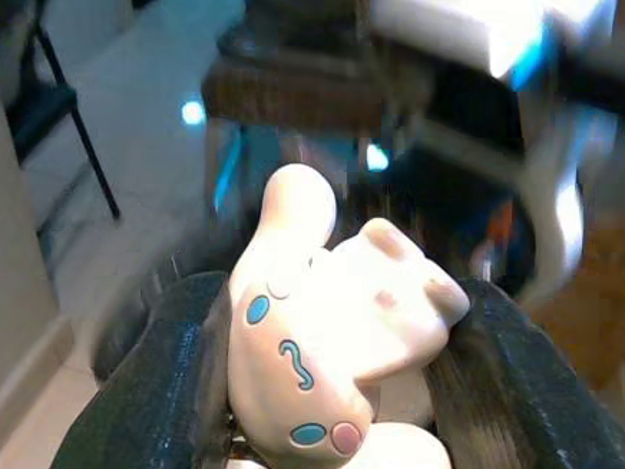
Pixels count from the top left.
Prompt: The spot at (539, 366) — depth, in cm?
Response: ~7.1 centimetres.

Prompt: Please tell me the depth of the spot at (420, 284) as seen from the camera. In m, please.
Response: ~0.085 metres.

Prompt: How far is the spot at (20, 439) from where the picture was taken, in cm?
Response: ~91.7 centimetres.

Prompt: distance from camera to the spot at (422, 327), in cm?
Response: ~8.2 centimetres.

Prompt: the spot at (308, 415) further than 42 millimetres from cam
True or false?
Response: True.

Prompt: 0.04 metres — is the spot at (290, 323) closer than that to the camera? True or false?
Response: False.

